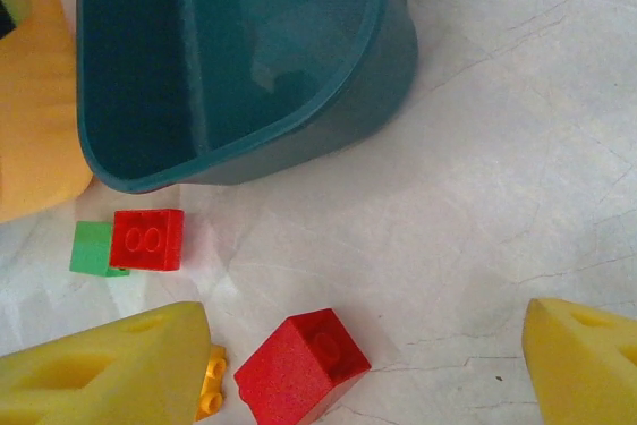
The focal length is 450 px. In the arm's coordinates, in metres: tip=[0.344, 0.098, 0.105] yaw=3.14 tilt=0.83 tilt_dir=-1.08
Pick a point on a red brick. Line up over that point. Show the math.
Red brick: at (147, 239)
Where the gripper would land: (475, 297)
Gap right in the image: about -0.168 m
Gap up in the image: about 0.028 m
Image right, in the arm's axes = (cos(yaw), sin(yaw)) = (cos(3.14), sin(3.14)) = (-1.000, 0.002)
Image up, in the arm's axes = (-sin(yaw), cos(yaw)) = (-0.002, -1.000)
Move = gap right * image right + gap up * image up = -0.168 * (-1.000, 0.002) + 0.028 * (-0.002, -1.000) = (0.168, -0.028) m
Target = tip + move = (0.344, 0.098) + (0.168, -0.028) = (0.512, 0.070) m
Length of the move = sqrt(0.168^2 + (-0.028)^2) = 0.170 m
Lined up to begin with (within 0.02 m)? 0.170 >= 0.02, so no
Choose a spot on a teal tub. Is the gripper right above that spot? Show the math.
Teal tub: at (227, 30)
Where the gripper would land: (475, 297)
Gap right in the image: about -0.133 m
Gap up in the image: about 0.149 m
Image right, in the arm's axes = (cos(yaw), sin(yaw)) = (cos(3.14), sin(3.14)) = (-1.000, 0.002)
Image up, in the arm's axes = (-sin(yaw), cos(yaw)) = (-0.002, -1.000)
Move = gap right * image right + gap up * image up = -0.133 * (-1.000, 0.002) + 0.149 * (-0.002, -1.000) = (0.133, -0.149) m
Target = tip + move = (0.344, 0.098) + (0.133, -0.149) = (0.477, -0.051) m
Length of the move = sqrt(0.133^2 + (-0.149)^2) = 0.200 m
Lined up (within 0.02 m)? 0.200 >= 0.02, so no
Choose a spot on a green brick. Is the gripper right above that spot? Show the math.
Green brick: at (88, 251)
Where the gripper would land: (475, 297)
Gap right in the image: about -0.231 m
Gap up in the image: about 0.024 m
Image right, in the arm's axes = (cos(yaw), sin(yaw)) = (cos(3.14), sin(3.14)) = (-1.000, 0.002)
Image up, in the arm's axes = (-sin(yaw), cos(yaw)) = (-0.002, -1.000)
Move = gap right * image right + gap up * image up = -0.231 * (-1.000, 0.002) + 0.024 * (-0.002, -1.000) = (0.231, -0.024) m
Target = tip + move = (0.344, 0.098) + (0.231, -0.024) = (0.575, 0.074) m
Length of the move = sqrt(0.231^2 + (-0.024)^2) = 0.232 m
Lined up (within 0.02 m)? 0.232 >= 0.02, so no
